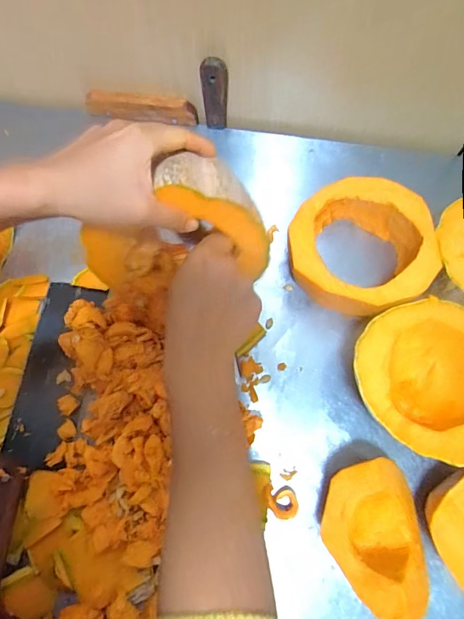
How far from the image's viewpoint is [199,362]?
286 mm

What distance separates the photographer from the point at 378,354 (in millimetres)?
355

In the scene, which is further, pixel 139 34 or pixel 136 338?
pixel 139 34

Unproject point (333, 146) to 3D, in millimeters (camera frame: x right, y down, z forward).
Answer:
(135, -217, 517)

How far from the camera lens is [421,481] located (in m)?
0.387

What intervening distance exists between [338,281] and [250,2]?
31.5cm

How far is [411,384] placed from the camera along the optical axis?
40.4 centimetres

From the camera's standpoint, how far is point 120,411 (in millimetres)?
386

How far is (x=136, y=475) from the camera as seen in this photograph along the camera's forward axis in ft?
1.145

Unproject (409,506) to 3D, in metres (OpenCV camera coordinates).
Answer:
(0.159, 0.176, 0.347)

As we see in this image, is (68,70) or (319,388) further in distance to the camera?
(68,70)

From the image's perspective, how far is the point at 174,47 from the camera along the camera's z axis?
475mm

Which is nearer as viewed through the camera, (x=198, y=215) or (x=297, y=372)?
(x=198, y=215)

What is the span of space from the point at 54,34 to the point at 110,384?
1.317 ft

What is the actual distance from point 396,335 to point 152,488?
26.7 centimetres

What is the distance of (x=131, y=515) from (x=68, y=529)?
0.067 m

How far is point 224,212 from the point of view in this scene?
1.040ft

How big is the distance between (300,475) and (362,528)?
70 mm

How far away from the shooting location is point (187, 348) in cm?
29.1

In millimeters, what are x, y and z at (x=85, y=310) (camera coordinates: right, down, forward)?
(-149, 1, 395)

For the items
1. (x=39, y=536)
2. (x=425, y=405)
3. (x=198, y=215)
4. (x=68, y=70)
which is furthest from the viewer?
(x=68, y=70)

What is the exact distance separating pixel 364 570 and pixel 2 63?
2.192ft

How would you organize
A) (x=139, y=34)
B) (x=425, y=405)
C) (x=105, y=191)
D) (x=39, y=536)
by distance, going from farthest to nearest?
1. (x=139, y=34)
2. (x=425, y=405)
3. (x=39, y=536)
4. (x=105, y=191)
